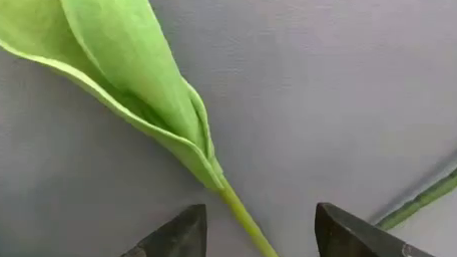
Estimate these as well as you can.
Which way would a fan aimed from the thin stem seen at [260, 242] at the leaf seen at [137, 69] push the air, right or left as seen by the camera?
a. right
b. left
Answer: b.
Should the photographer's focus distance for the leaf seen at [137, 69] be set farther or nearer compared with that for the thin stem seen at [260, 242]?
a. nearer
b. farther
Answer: a.
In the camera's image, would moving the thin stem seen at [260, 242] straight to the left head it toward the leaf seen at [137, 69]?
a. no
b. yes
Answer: b.
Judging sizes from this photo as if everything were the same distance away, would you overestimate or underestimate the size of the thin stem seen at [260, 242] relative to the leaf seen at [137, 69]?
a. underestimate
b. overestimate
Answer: a.
